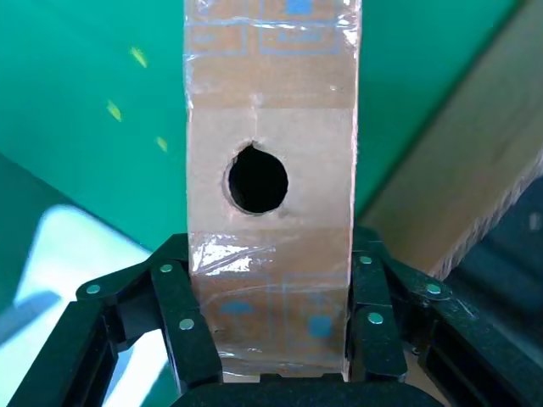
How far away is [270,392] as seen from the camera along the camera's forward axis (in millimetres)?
68

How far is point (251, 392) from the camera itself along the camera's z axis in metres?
0.07

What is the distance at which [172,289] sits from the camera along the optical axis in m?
0.10

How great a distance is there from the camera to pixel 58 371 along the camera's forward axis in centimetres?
7.4

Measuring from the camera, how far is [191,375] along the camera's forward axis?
75 mm

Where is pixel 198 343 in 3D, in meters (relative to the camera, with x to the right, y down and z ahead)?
(-0.017, 0.032, 0.084)

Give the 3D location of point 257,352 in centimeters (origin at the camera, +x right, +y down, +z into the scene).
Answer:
(-0.4, 4.6, 11.4)

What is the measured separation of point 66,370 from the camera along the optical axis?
7.5cm

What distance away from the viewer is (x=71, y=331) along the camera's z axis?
0.09 metres

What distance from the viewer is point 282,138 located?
0.10 m

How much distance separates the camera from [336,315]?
110 mm

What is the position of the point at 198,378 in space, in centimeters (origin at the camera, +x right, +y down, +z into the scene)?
(-1.5, 3.6, 7.4)
